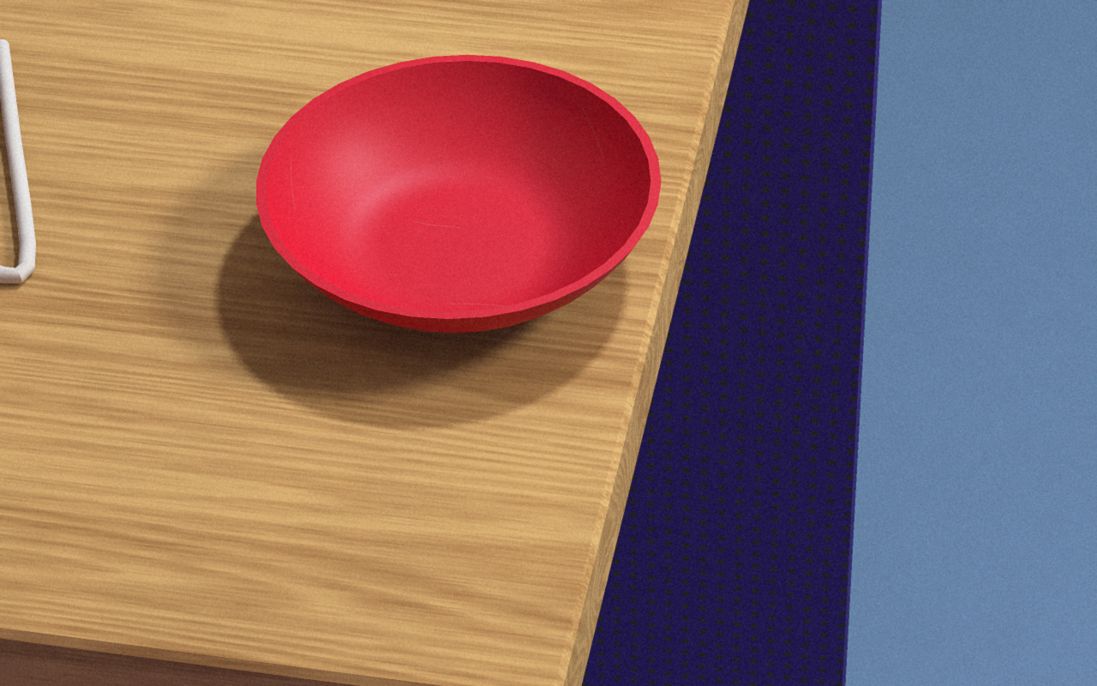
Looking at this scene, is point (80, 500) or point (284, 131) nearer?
point (80, 500)

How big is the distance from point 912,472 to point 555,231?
1.12m

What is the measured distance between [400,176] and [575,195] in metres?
0.05

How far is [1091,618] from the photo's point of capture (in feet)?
6.67

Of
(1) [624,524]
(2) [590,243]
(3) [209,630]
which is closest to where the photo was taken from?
(3) [209,630]

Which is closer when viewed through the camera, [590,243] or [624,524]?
[590,243]

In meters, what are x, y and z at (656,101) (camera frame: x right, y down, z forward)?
(0.033, -0.075, 1.078)

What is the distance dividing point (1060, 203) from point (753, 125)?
67.4 centimetres

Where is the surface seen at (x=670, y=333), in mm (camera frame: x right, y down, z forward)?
(62, -5, 1775)

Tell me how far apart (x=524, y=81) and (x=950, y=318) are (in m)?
1.21

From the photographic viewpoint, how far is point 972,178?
232.2 centimetres

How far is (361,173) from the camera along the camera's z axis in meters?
1.04

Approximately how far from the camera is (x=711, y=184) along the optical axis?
170.2 centimetres

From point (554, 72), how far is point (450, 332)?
10.3cm

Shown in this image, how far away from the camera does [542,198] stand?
1040 mm

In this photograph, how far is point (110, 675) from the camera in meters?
0.93

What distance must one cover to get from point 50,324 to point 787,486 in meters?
0.87

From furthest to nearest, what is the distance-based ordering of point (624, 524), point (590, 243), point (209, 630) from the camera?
point (624, 524)
point (590, 243)
point (209, 630)

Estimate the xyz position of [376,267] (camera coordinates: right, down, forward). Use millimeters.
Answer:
(-50, -22, 1019)

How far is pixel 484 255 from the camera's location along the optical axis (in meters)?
1.02

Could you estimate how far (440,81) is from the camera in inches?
41.37

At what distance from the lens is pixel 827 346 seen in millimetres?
1761
